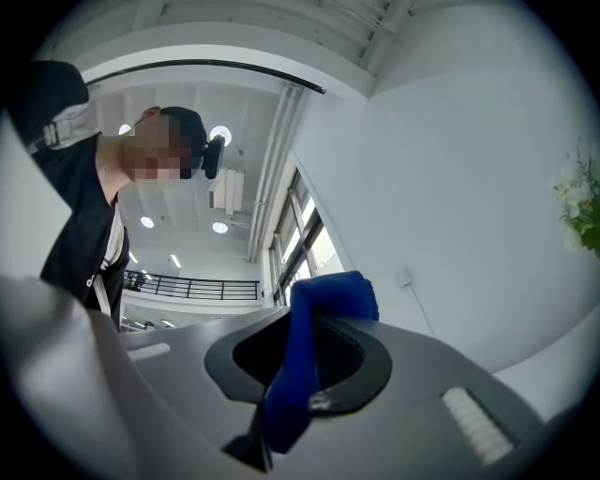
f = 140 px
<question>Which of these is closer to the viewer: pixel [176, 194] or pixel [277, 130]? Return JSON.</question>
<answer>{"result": "pixel [277, 130]"}</answer>
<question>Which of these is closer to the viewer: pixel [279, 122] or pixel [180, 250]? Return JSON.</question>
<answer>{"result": "pixel [279, 122]"}</answer>
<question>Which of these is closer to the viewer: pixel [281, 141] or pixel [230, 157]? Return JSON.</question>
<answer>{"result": "pixel [281, 141]"}</answer>
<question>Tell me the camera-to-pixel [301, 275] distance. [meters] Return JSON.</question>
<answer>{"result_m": 2.5}</answer>
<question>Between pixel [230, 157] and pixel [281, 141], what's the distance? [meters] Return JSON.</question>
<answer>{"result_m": 1.7}</answer>
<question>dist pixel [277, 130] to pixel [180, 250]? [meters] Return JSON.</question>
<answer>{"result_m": 5.7}</answer>
